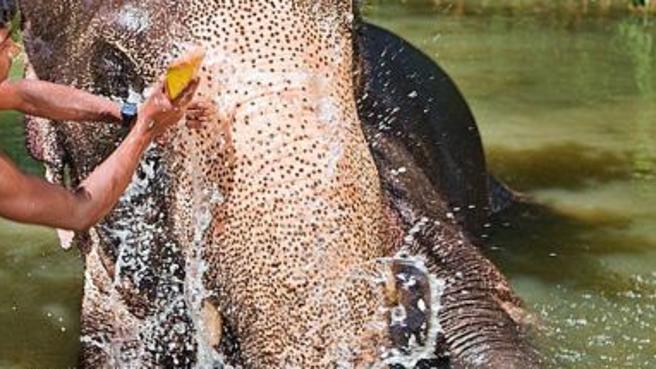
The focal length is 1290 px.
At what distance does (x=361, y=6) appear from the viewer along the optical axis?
9.97ft

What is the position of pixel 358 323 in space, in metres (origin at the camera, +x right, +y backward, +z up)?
(0.06, -2.37, -0.26)

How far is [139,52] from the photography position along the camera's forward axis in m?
2.79

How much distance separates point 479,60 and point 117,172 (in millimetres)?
7163

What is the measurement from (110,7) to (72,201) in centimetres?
68

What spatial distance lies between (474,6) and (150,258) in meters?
9.77

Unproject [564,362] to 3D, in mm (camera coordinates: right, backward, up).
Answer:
(727, -3993, -550)

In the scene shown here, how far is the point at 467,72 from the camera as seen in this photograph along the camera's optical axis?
8.93 metres

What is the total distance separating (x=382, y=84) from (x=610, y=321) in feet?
3.90

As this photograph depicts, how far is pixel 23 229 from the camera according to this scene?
18.4ft

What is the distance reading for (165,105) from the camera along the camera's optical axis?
2.44 m

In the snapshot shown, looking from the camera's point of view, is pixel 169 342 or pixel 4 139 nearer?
pixel 169 342

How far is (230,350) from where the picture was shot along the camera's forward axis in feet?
8.72

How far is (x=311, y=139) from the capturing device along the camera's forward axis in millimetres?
2428

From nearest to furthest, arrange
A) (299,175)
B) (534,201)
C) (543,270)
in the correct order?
(299,175)
(543,270)
(534,201)

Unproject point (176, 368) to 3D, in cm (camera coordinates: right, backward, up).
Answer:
(-42, -359, -51)

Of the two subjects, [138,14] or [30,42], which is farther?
[30,42]

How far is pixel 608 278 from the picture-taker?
4.83 metres

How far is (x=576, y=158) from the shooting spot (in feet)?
21.7

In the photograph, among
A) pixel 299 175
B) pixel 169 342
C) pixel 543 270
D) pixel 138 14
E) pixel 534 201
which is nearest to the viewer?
pixel 299 175

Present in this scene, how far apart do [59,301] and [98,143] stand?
1.68m

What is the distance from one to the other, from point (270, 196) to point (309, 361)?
311mm

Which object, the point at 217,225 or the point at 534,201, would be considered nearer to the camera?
the point at 217,225
